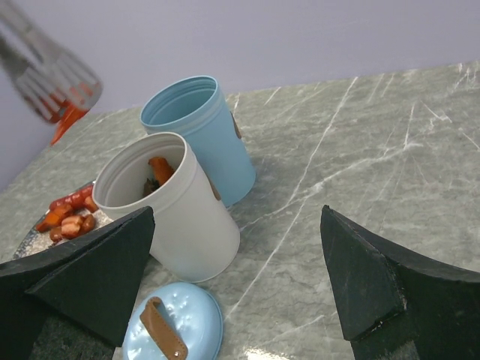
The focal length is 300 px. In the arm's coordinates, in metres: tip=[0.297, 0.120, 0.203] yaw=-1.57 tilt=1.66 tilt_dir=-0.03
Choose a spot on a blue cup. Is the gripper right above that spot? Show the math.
Blue cup: pixel (217, 142)
Where the gripper would land: (309, 336)
Offset right in the picture ~ -0.065 m
Offset up in the picture ~ 0.197 m
Picture right, in the arm's axes = (cos(yaw), sin(yaw)) = (cos(-1.57), sin(-1.57)) = (0.001, -1.000)
Picture up, in the arm's axes = (-sin(yaw), cos(yaw)) = (1.000, 0.001)
Move = offset right * picture right + offset up * picture up = -0.065 * (0.001, -1.000) + 0.197 * (1.000, 0.001) = (0.197, 0.065) m
Target = tip + move = (0.297, 0.120) + (0.197, 0.065) = (0.494, 0.185) m
Length of the move = sqrt(0.197**2 + 0.065**2) = 0.207 m
Lined up (within 0.02 m)? 0.207 >= 0.02, so no
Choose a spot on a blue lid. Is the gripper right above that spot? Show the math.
Blue lid: pixel (193, 314)
Where the gripper would land: (309, 336)
Offset right in the picture ~ -0.111 m
Offset up in the picture ~ 0.024 m
Picture right, in the arm's axes = (cos(yaw), sin(yaw)) = (cos(-1.57), sin(-1.57)) = (0.001, -1.000)
Picture up, in the arm's axes = (-sin(yaw), cos(yaw)) = (1.000, 0.001)
Move = offset right * picture right + offset up * picture up = -0.111 * (0.001, -1.000) + 0.024 * (1.000, 0.001) = (0.024, 0.111) m
Target = tip + move = (0.297, 0.120) + (0.024, 0.111) = (0.321, 0.231) m
Length of the move = sqrt(0.024**2 + 0.111**2) = 0.114 m
Lined up (within 0.02 m)? 0.114 >= 0.02, so no
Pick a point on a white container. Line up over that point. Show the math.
White container: pixel (196, 243)
Where the gripper would land: (309, 336)
Offset right in the picture ~ -0.097 m
Offset up in the picture ~ 0.082 m
Picture right, in the arm's axes = (cos(yaw), sin(yaw)) = (cos(-1.57), sin(-1.57)) = (0.001, -1.000)
Picture up, in the arm's axes = (-sin(yaw), cos(yaw)) = (1.000, 0.001)
Move = offset right * picture right + offset up * picture up = -0.097 * (0.001, -1.000) + 0.082 * (1.000, 0.001) = (0.082, 0.097) m
Target = tip + move = (0.297, 0.120) + (0.082, 0.097) = (0.379, 0.217) m
Length of the move = sqrt(0.082**2 + 0.097**2) = 0.127 m
Already lined up (within 0.02 m)? 0.127 >= 0.02, so no
